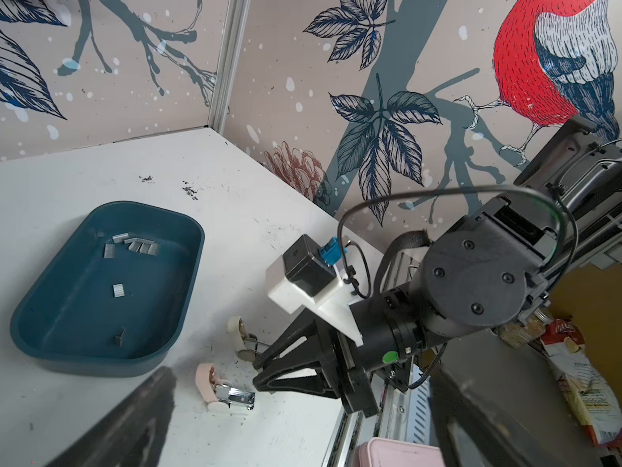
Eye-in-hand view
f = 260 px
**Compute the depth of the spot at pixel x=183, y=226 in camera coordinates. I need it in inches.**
17.9 in from the camera.

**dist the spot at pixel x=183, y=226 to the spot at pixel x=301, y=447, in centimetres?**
About 36.3 cm.

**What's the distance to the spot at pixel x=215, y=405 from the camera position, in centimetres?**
About 32.6 cm.

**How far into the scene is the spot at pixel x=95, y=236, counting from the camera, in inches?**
Roughly 15.4 in.

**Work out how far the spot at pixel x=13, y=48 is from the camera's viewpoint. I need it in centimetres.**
40.9 cm or so.

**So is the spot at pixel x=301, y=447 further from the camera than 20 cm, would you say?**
Yes

